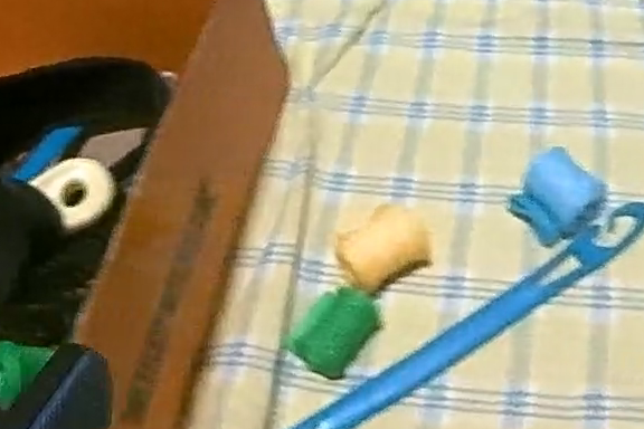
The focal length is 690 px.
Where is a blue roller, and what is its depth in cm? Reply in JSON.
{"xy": [558, 192], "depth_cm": 26.9}
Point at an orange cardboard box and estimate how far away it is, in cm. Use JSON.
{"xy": [189, 215], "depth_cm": 23.8}
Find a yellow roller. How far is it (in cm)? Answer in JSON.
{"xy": [379, 248], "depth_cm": 26.5}
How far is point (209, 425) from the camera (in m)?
0.236
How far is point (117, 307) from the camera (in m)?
0.189
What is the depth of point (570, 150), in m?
0.308
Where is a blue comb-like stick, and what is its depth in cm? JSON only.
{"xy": [469, 332], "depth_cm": 25.3}
